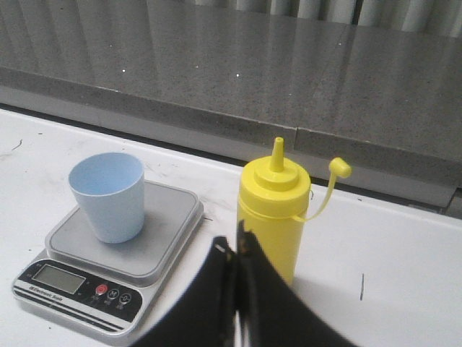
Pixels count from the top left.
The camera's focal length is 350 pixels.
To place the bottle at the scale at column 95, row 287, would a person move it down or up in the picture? down
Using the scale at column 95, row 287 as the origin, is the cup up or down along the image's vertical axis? up
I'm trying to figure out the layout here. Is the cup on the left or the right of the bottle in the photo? left
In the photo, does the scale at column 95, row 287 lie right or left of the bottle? left
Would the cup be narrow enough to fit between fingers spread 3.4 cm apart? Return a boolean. False
